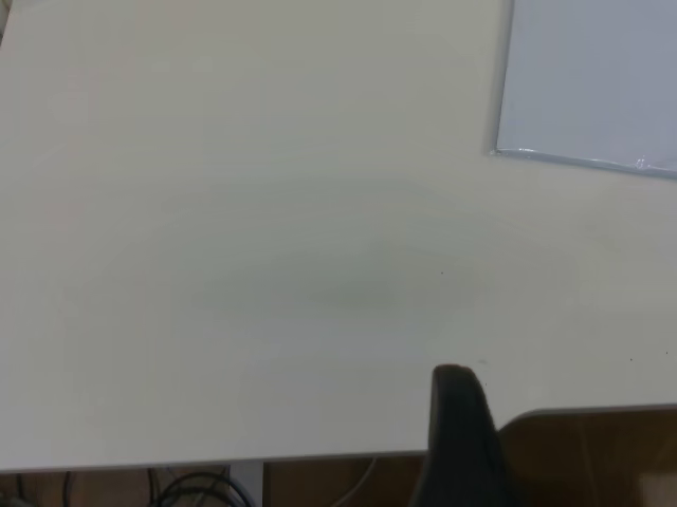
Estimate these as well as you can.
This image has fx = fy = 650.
Relative to the camera, the spot at 208,170 sits at a depth of 52.8 centimetres.
By my estimate, the spot at 478,168 is 52.5 centimetres from the camera.
The estimated depth of the spot at 141,275 from the camera is 49.1 centimetres.
